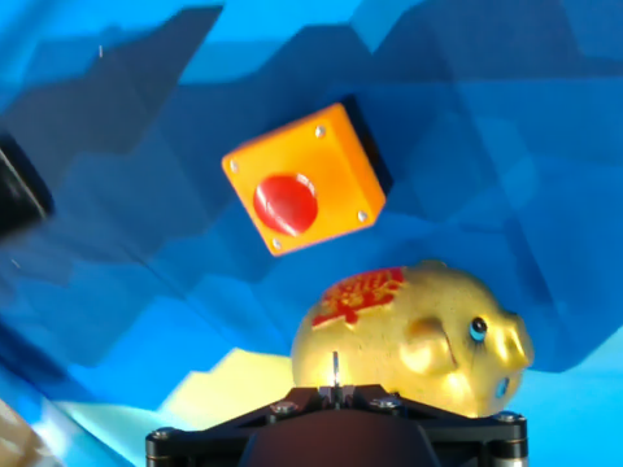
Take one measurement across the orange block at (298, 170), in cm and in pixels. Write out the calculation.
True size ≈ 7.4 cm
Opposite edges: (280, 129), (329, 237)
Apparent size = √((329 − 280)² + (237 − 129)²) = 119 px
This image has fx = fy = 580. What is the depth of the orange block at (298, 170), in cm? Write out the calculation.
Depth = focal length × true size ÷ apparent size = 580 × 7.4 ÷ 119 = 36.1 cm
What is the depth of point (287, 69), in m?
0.396
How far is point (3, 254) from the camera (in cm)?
55.3
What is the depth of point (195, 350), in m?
0.546
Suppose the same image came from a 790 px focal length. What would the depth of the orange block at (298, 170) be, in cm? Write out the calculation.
Depth = focal length × true size ÷ apparent size = 790 × 7.4 ÷ 119 = 49.1 cm
